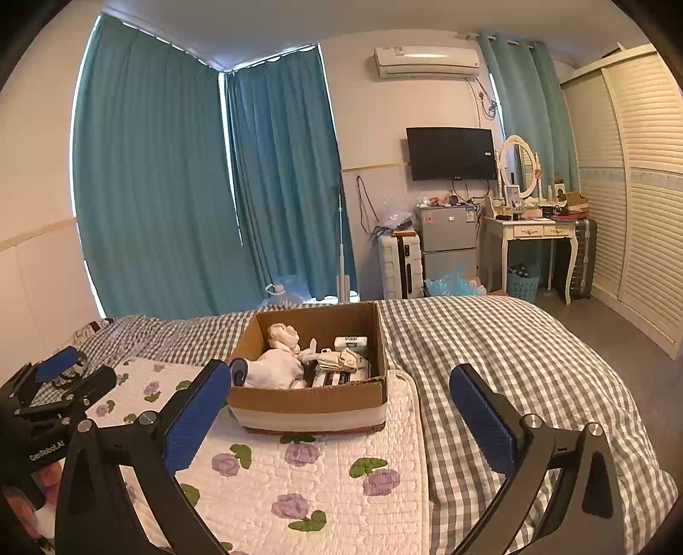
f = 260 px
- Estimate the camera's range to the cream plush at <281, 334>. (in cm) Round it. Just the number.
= 43
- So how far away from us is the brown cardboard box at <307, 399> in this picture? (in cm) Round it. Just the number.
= 29
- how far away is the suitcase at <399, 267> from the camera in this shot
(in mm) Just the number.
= 1741
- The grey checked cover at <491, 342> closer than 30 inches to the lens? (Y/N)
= Y
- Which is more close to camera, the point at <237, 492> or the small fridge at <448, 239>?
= point at <237, 492>
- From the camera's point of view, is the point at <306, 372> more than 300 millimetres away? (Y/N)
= Y
